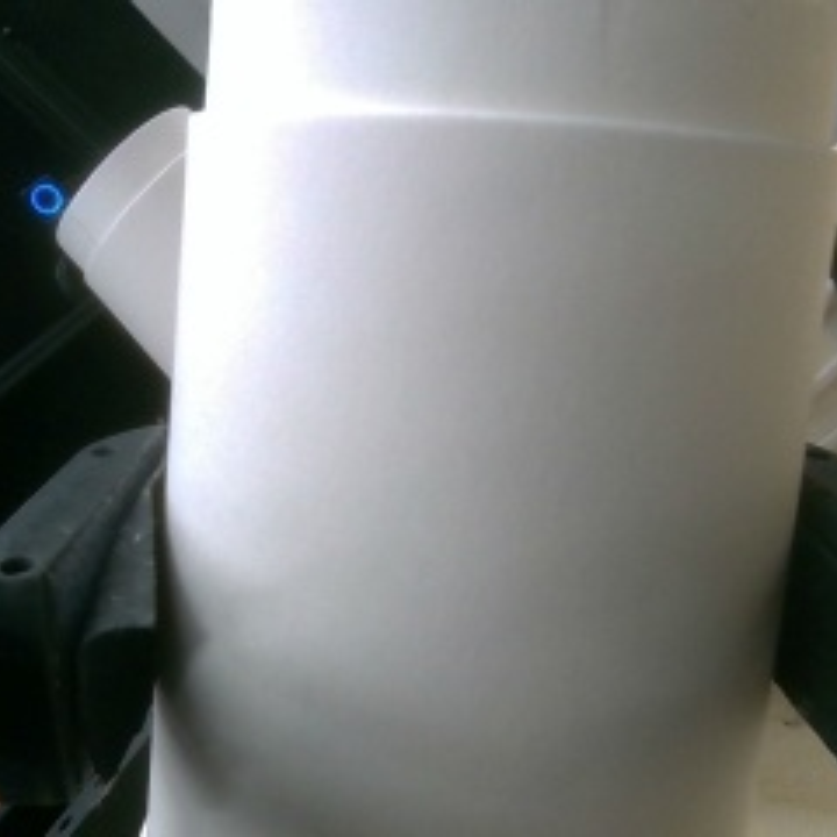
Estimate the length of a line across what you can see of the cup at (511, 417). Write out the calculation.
Real span ≈ 6.1 cm
Endpoints: (171, 399), (801, 434)
Span in pixels = √((801 - 171)² + (434 - 399)²) = 631 px
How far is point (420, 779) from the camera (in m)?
0.067
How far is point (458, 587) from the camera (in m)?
0.063
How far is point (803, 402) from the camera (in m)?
0.072
